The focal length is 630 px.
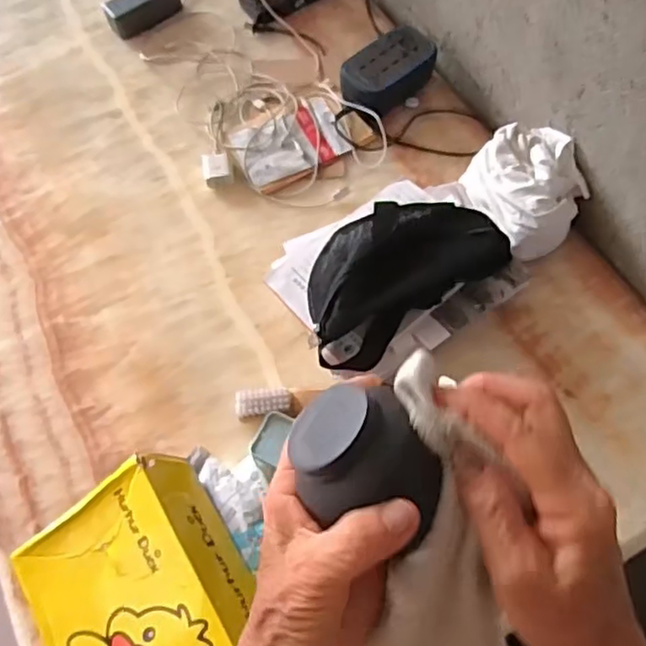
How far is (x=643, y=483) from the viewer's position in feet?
2.421

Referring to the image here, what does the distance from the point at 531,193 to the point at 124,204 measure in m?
0.597

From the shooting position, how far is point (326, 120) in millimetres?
1005

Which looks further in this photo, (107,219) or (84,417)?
(107,219)

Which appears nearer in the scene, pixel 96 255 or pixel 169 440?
pixel 169 440

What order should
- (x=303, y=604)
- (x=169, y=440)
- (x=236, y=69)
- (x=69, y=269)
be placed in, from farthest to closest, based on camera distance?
(x=236, y=69) > (x=69, y=269) > (x=169, y=440) > (x=303, y=604)

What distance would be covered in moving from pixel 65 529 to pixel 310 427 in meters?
0.479

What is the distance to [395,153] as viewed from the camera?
97.5cm

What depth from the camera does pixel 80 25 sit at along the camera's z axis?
1160mm

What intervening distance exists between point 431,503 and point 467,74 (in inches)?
35.01

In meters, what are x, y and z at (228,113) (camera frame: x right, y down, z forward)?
(-0.153, -0.338, 1.025)

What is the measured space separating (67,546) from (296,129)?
26.85 inches

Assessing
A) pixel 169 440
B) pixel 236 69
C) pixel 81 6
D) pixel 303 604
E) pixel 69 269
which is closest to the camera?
pixel 303 604

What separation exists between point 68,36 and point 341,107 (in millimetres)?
533

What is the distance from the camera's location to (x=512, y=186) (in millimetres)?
847

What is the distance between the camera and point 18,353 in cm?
87.6

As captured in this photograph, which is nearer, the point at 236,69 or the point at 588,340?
the point at 588,340

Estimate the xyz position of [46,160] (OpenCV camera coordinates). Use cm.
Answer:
(-44.5, -26.1, 102.2)

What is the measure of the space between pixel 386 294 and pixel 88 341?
0.417m

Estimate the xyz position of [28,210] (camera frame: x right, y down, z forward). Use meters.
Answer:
(-0.455, -0.174, 0.979)

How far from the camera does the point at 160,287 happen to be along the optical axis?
89.7cm

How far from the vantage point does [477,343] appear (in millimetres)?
797

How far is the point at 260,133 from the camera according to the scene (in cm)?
101.1
